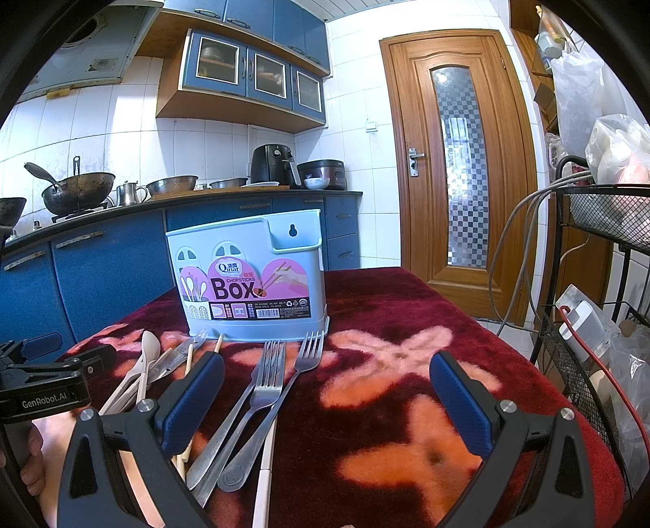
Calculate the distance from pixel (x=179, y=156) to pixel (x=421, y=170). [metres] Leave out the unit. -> 1.375
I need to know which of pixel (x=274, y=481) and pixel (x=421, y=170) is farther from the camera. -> pixel (x=421, y=170)
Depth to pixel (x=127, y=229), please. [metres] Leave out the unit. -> 0.523
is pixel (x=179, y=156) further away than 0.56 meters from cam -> Yep.
